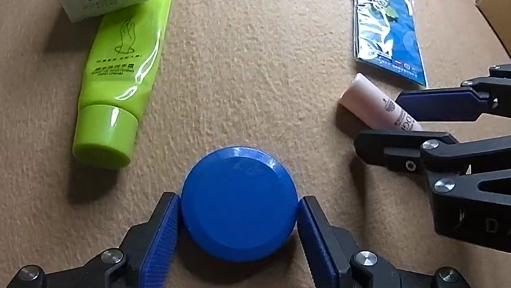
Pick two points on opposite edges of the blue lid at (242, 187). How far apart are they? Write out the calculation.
True size ≈ 4.9 cm
Endpoints: (226, 261), (251, 148)
Size in pixels = √((251 − 226)² + (261 − 148)²) = 116 px
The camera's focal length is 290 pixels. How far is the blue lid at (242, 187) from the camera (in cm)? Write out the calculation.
Depth = focal length × true size / size in pixels = 290 × 4.9 / 116 = 12.2 cm
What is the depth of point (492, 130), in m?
0.176
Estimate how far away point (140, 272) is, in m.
0.071
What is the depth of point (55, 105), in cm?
14.0
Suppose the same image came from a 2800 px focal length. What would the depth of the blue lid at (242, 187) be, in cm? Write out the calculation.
Depth = focal length × true size / size in pixels = 2800 × 4.9 / 116 = 118.3 cm
